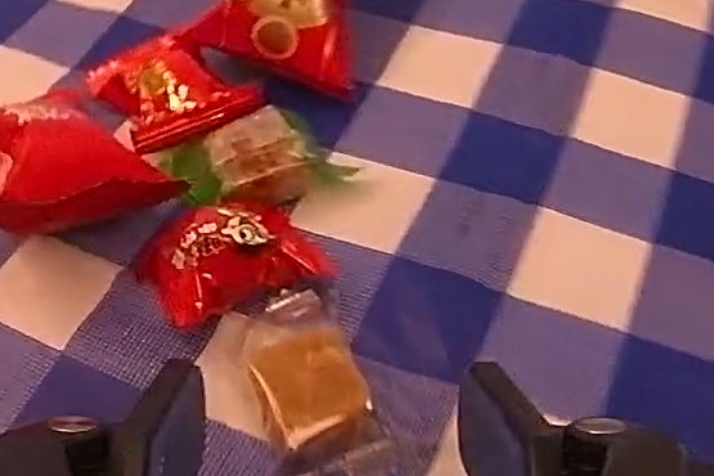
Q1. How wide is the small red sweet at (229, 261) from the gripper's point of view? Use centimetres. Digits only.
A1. 2.5

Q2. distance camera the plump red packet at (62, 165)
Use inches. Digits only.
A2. 8.5

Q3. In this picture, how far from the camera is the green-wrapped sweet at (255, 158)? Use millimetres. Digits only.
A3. 227

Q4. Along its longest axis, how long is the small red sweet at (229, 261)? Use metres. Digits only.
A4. 0.037

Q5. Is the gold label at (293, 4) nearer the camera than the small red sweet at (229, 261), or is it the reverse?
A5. small red sweet

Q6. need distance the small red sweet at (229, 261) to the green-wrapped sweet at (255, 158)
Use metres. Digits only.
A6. 0.032

